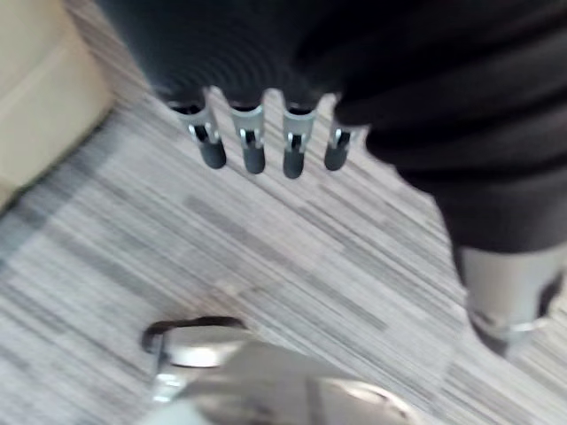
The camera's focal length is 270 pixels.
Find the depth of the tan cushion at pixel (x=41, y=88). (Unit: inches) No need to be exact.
15 inches
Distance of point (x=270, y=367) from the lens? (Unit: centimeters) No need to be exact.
21 centimeters
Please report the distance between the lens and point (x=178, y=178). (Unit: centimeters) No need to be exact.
58 centimeters
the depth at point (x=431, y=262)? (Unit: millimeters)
666 millimeters
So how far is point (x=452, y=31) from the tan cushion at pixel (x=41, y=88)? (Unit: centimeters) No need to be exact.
52 centimeters
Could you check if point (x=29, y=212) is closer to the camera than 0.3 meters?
No
